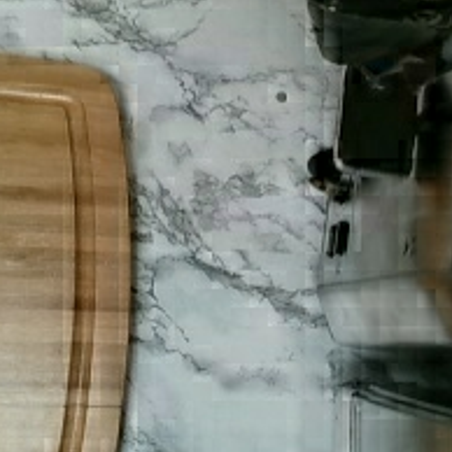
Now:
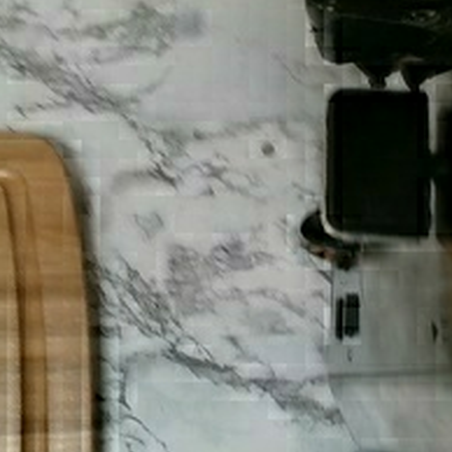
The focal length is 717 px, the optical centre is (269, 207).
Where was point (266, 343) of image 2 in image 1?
[268, 258]
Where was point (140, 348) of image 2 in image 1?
[167, 253]
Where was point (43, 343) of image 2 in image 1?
[93, 241]
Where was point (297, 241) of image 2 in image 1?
[300, 176]
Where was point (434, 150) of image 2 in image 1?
[419, 114]
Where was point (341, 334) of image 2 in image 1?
[332, 252]
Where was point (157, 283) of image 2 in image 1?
[183, 201]
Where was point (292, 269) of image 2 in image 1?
[294, 200]
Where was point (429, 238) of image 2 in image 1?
[409, 179]
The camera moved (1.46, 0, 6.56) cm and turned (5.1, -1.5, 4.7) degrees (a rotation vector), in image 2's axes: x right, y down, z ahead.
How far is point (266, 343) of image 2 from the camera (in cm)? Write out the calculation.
In image 1: (268, 258)
Lens distortion: small
Corrected for the turn = (268, 258) rotated by (-5.1, 1.5, -4.7) degrees = (294, 322)
Shift in x = 294 - 266 = 28 px
Pixels from centre = 294 - 269 = 25 px
Depth = (focal length * move right - pixels from centre * move ahead) / shift = (717 * 1.46 - 25 * 6.56) / 28 = (1046.82 - 164) / 28 = 882.82 / 28 = 31.5 cm
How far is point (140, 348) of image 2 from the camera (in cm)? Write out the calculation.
In image 1: (167, 253)
Lens distortion: small
Corrected for the turn = (167, 253) rotated by (-5.1, 1.5, -4.7) degrees = (192, 325)
Shift in x = 192 - 140 = 52 px
Pixels from centre = 192 - 269 = -77 px
Depth = (focal length * move right - pixels from centre * move ahead) / shift = (717 * 1.46 - (-77) * 6.56) / 52 = (1046.82 - (-505.12)) / 52 = 1551.94 / 52 = 29.8 cm
